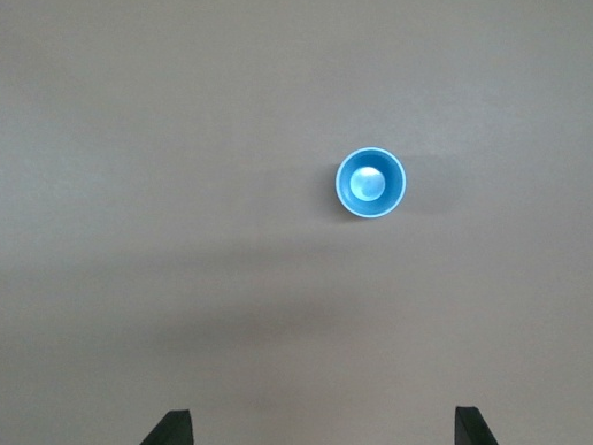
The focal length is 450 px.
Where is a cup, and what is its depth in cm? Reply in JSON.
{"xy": [370, 183], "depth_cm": 59.9}
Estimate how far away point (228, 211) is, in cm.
61.3
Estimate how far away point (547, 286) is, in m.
0.624
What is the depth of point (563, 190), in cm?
60.5
